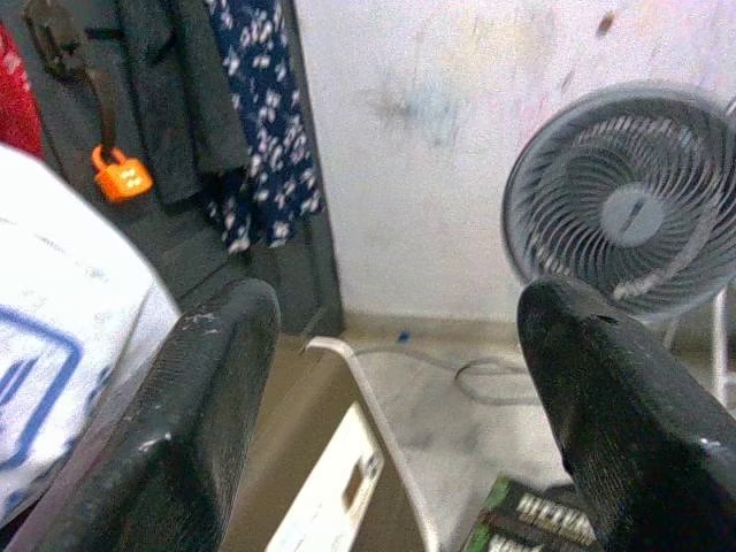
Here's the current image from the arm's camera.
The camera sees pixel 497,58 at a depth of 1.115 meters.
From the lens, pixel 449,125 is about 1.206 meters away.
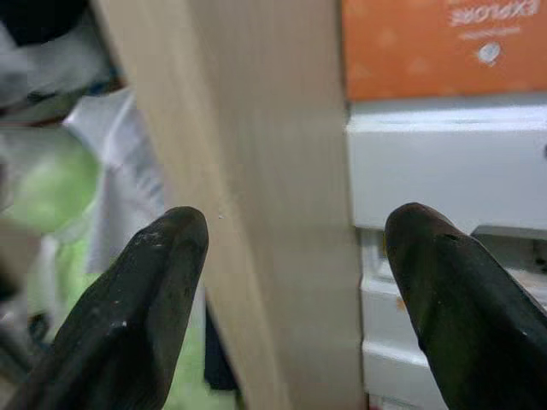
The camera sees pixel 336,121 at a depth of 0.382 meters.
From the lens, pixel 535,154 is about 0.350 meters away.
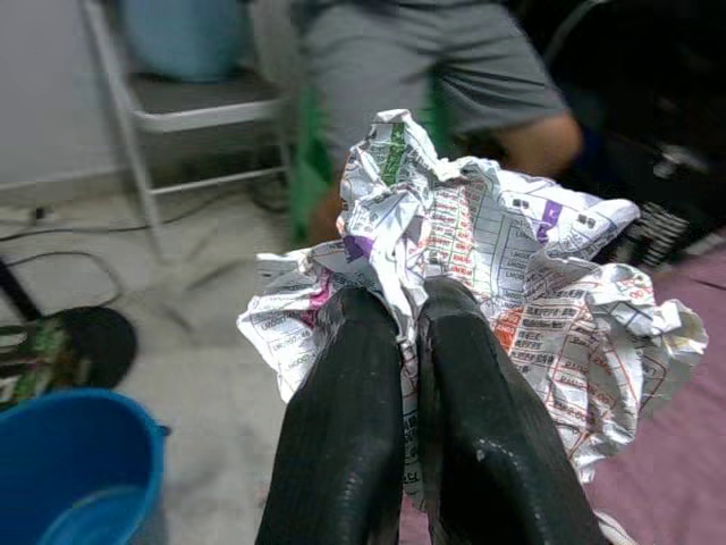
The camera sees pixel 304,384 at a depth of 0.067 meters.
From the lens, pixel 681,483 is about 0.443 meters away.
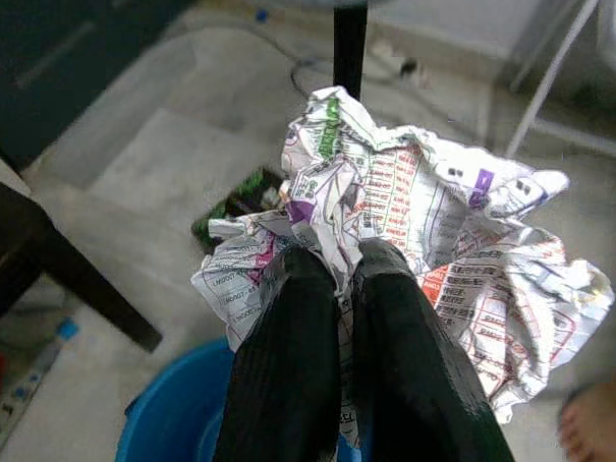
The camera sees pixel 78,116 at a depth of 0.955 meters.
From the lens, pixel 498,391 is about 0.093 meters away.
